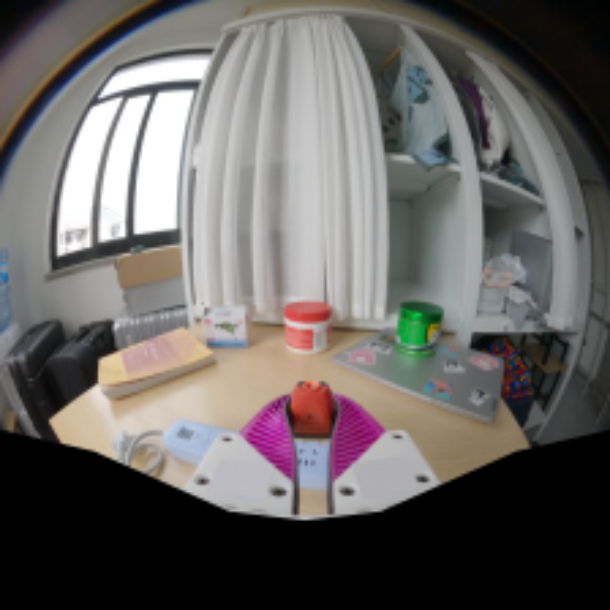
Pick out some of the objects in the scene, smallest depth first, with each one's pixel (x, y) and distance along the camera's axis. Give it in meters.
white power strip: [189, 442], 0.199 m
gray laptop: [464, 382], 0.308 m
yellow book: [129, 371], 0.330 m
green jar: [418, 330], 0.399 m
white jar with red lid: [306, 325], 0.454 m
small white box: [230, 325], 0.496 m
small white box: [491, 300], 0.515 m
white curtain: [290, 200], 0.535 m
cardboard box: [153, 265], 0.763 m

